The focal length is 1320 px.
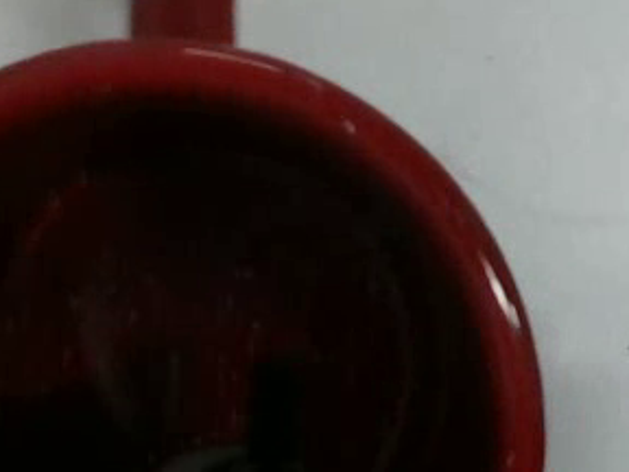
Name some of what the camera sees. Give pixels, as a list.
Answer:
- red mug (9, 300)

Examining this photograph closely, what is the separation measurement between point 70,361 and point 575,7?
10.4 cm

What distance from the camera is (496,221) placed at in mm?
228

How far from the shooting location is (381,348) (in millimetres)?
220

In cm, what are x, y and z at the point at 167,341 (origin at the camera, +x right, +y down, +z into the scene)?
(-2.4, 1.8, 21.8)

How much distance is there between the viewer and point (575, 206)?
0.747ft

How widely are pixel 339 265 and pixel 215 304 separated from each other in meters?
0.022

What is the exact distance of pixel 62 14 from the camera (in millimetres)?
224

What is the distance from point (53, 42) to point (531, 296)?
0.303 feet

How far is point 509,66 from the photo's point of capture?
22.7 cm

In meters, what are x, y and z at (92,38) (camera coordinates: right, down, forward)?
(-0.038, -0.034, 0.225)

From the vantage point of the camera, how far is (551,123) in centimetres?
22.7

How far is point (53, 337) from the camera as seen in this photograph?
21.4 cm

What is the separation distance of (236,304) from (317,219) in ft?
0.065

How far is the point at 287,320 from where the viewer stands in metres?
0.220
